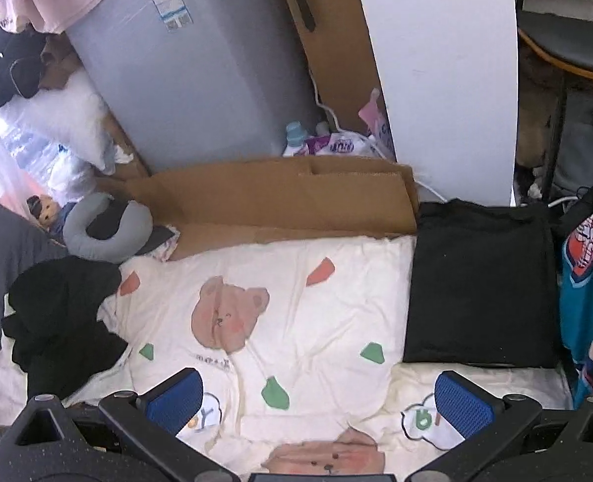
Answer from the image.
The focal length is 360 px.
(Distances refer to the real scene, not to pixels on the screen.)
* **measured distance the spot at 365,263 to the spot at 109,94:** 32.6 inches
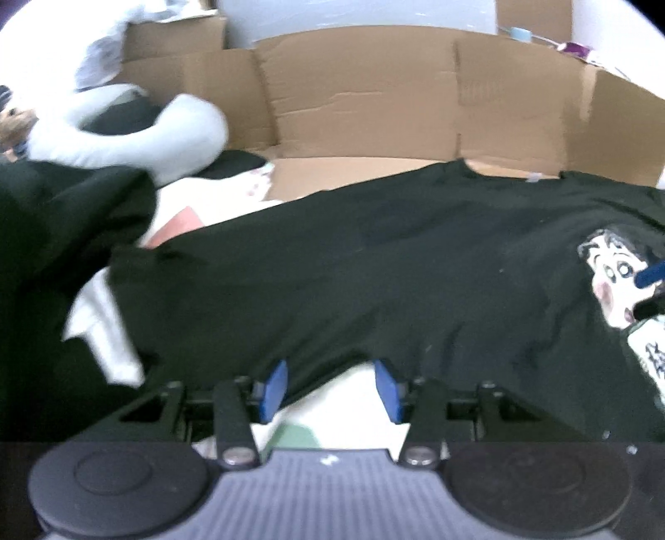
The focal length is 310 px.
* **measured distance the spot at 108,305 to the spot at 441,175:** 14.5 inches
